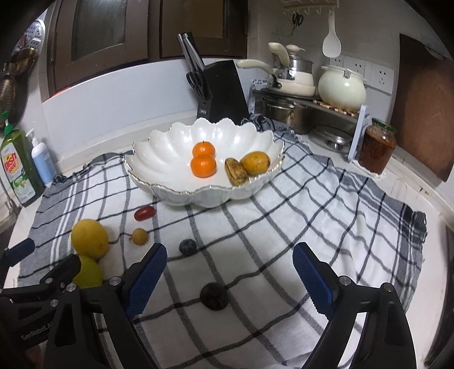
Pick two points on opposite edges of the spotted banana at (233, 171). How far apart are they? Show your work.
Real span: about 2.9 cm
Endpoints: (227, 175), (243, 167)
Apparent span = sqrt((243 - 227)^2 + (175 - 167)^2) = 18 px
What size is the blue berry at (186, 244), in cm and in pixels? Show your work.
Real span: about 2.1 cm
Endpoints: (184, 239), (191, 255)
Apparent span = sqrt((191 - 184)^2 + (255 - 239)^2) = 17 px
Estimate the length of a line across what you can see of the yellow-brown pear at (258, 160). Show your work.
Real span: about 4.5 cm
Endpoints: (245, 170), (267, 155)
Apparent span = sqrt((267 - 245)^2 + (170 - 155)^2) = 27 px
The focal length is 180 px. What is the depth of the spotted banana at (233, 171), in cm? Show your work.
Distance from the camera = focal length * real span / apparent span = 180 * 2.9 / 18 = 29.0 cm
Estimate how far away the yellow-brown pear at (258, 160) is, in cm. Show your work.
Distance from the camera = focal length * real span / apparent span = 180 * 4.5 / 27 = 30.0 cm
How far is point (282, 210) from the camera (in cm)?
26.3
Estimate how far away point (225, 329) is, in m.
0.133
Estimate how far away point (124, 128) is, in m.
0.449
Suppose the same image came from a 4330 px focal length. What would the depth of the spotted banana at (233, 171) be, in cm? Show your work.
Distance from the camera = focal length * real span / apparent span = 4330 * 2.9 / 18 = 697.6 cm
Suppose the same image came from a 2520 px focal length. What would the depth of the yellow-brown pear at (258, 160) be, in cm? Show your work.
Distance from the camera = focal length * real span / apparent span = 2520 * 4.5 / 27 = 420.0 cm
